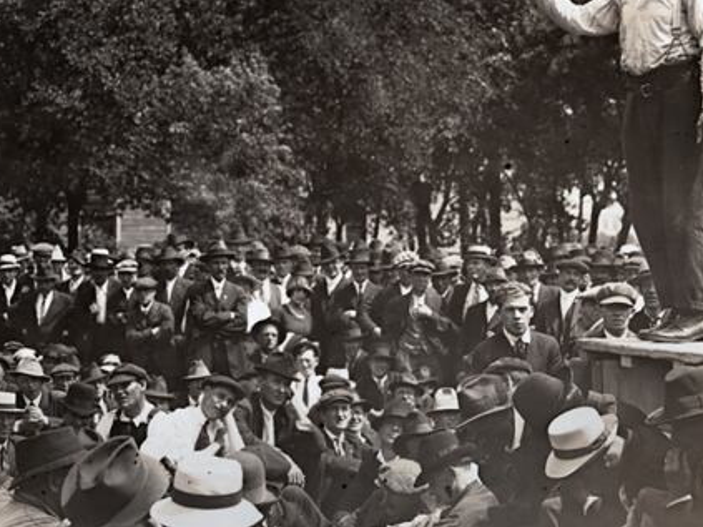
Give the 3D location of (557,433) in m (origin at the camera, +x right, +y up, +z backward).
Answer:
(0.84, -0.69, -5.24)

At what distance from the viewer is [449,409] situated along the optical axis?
6277mm

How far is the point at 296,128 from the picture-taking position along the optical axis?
7.04 metres

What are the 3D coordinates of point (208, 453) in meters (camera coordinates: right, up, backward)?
(-0.65, -0.86, -5.93)

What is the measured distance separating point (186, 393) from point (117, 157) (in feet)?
5.13

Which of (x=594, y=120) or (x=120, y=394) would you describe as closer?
(x=594, y=120)

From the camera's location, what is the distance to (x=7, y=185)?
23.9 feet

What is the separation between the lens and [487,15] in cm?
653

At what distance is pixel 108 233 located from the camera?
8.69 metres

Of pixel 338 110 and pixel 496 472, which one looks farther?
pixel 338 110

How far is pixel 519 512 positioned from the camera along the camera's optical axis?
5494 millimetres

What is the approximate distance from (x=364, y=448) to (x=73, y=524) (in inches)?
81.8

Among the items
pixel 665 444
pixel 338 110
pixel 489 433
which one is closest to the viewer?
pixel 665 444

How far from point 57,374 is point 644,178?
4262 millimetres

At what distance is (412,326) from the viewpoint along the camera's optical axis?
25.3 ft

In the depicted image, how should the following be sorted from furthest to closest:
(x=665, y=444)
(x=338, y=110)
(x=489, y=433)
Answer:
(x=338, y=110), (x=489, y=433), (x=665, y=444)

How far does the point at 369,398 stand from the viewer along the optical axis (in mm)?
7427

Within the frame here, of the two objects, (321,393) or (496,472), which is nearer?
(496,472)

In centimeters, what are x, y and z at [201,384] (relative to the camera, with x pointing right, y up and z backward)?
(-81, -66, -709)

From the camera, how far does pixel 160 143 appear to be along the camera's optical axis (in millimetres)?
7099

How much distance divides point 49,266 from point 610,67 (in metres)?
5.06

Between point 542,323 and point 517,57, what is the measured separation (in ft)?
4.42

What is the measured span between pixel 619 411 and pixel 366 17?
2.81 m
